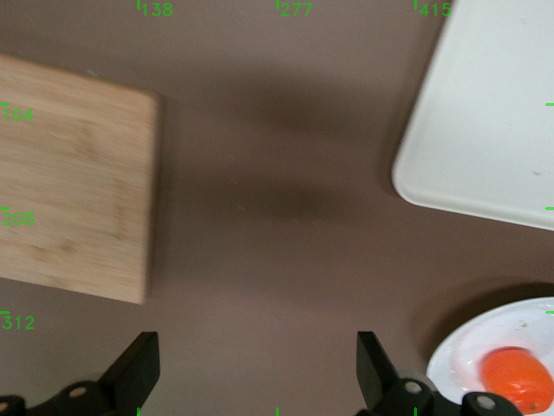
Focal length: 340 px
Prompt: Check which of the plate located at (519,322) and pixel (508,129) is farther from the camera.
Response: The plate located at (519,322)

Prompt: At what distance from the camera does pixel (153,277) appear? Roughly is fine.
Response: 39 cm

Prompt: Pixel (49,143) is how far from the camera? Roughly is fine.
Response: 30 cm

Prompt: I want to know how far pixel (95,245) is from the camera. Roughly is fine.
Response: 35 cm

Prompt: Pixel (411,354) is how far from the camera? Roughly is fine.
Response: 44 cm

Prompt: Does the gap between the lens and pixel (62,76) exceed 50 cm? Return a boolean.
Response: False

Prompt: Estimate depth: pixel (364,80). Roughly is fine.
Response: 28 cm

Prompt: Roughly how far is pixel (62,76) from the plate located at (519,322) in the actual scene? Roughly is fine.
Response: 54 cm

